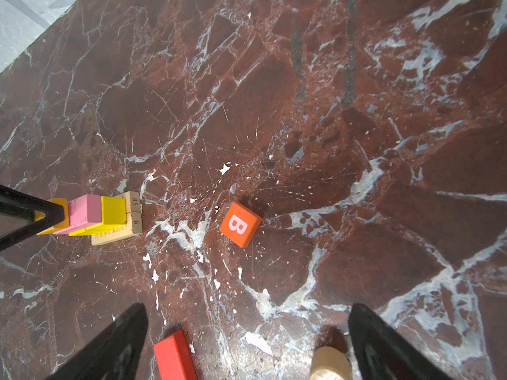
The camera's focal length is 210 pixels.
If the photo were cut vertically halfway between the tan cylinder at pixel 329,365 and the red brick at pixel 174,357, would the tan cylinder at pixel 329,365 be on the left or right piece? right
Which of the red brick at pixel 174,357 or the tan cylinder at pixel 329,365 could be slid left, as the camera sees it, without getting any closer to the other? the red brick
